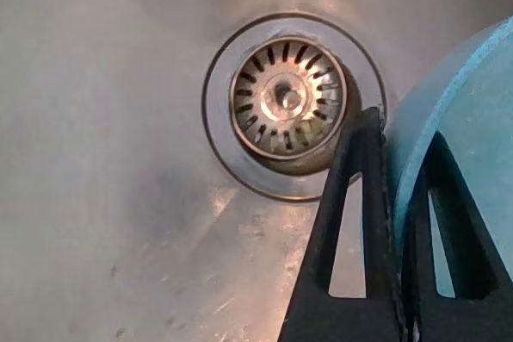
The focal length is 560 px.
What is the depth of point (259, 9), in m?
0.343
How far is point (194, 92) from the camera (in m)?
0.334
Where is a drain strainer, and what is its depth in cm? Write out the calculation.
Location: (293, 79)
Edge pixels: (231, 173), (339, 30)
Size in the image = sqrt((339 - 231)^2 + (173 - 30)^2) = 179 px
Real size ≈ 11.4 cm
Distance = focal length * real size / size in the image = 560 * 11.4 / 179 = 35.7 cm
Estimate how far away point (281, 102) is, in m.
0.350
